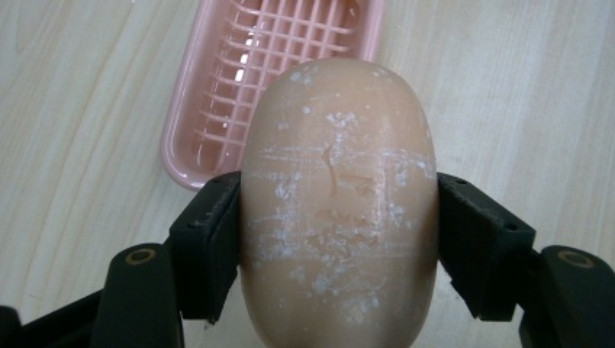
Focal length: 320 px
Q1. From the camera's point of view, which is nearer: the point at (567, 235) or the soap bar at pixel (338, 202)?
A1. The soap bar at pixel (338, 202).

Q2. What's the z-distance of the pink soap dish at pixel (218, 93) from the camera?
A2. About 15.9cm.

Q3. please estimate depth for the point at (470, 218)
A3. About 7.6cm.

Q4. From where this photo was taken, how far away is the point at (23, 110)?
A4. About 17.8cm.

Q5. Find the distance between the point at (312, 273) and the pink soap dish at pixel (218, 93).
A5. About 11.7cm.

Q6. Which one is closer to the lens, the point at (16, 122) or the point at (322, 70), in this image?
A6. The point at (322, 70).

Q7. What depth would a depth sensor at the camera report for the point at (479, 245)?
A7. About 7.2cm.

